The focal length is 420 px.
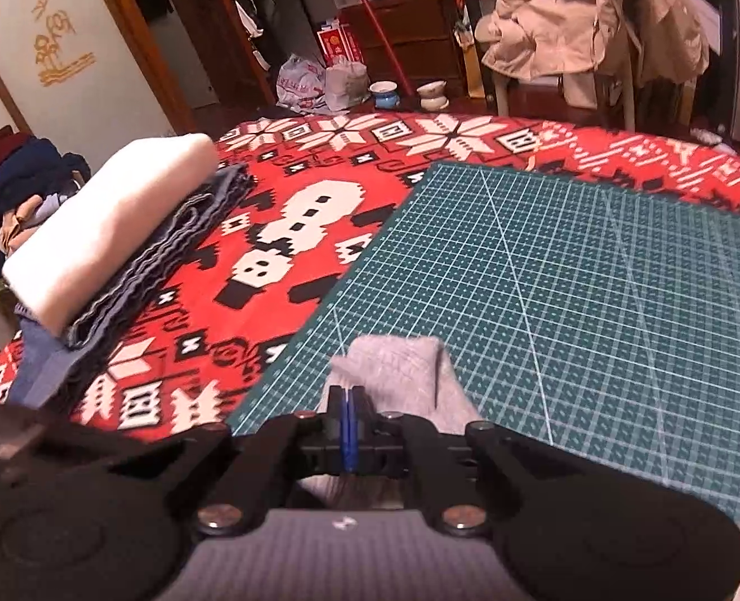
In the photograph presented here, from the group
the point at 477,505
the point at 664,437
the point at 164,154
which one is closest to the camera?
the point at 477,505

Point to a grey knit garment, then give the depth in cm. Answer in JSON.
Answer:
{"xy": [397, 373], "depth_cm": 17.0}

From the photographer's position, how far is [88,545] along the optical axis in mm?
39

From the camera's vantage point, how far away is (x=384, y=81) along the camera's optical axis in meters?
1.642

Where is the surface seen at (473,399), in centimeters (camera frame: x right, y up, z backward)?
(4.5, -4.3, -17.3)

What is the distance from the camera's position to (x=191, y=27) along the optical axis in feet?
7.024

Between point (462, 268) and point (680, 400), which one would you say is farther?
point (462, 268)

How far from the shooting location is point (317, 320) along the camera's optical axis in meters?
0.231

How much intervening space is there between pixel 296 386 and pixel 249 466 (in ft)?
0.432

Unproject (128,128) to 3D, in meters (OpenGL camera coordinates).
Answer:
(-1.016, 0.735, -1.436)

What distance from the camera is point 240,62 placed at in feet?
6.201

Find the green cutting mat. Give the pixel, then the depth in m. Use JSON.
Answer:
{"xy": [582, 274], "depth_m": 0.201}

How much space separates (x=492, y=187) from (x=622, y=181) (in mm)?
99

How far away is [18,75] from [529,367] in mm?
1797

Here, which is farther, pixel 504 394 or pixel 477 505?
pixel 504 394

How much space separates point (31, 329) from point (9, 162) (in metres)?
1.099

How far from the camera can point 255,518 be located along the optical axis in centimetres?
5.5

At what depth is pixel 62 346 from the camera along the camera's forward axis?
25.7 cm

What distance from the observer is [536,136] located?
12.18 inches
